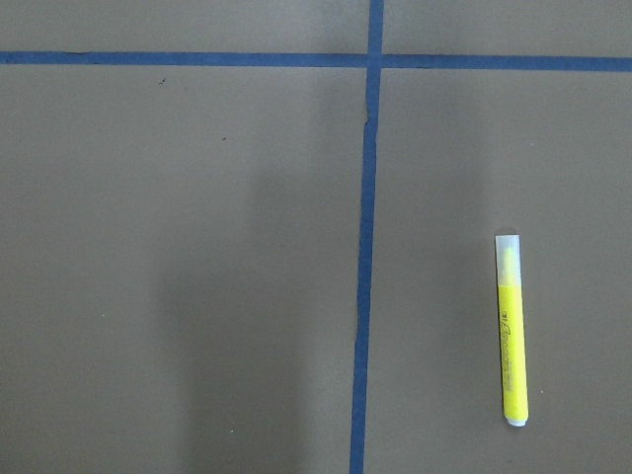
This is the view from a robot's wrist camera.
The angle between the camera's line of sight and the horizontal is 86°.
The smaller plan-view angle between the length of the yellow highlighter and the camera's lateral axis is 87°.
